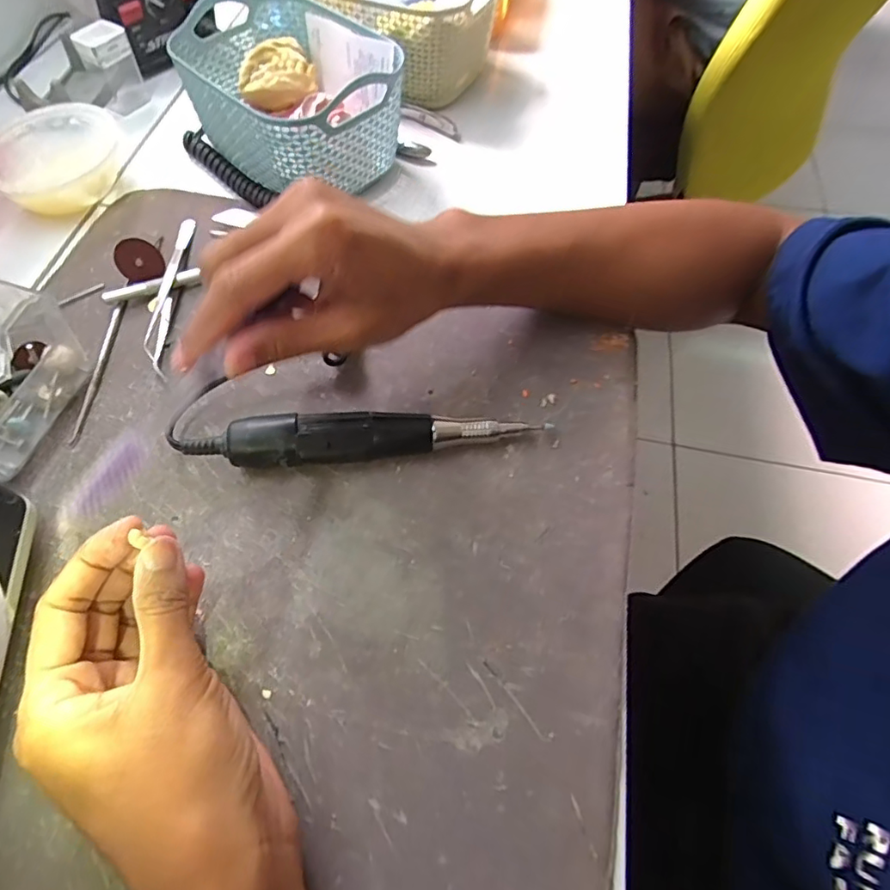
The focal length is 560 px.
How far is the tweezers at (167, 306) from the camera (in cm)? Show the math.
Opposite edges: (187, 219), (152, 368)
Real span parallel to the image plane ~ 10.3 cm
Span in pixels = sqrt((187 - 152)**2 + (368 - 219)**2) = 153 px
Distance = focal length * real span / span in pixels = 560 * 10.3 / 153 = 37.7 cm
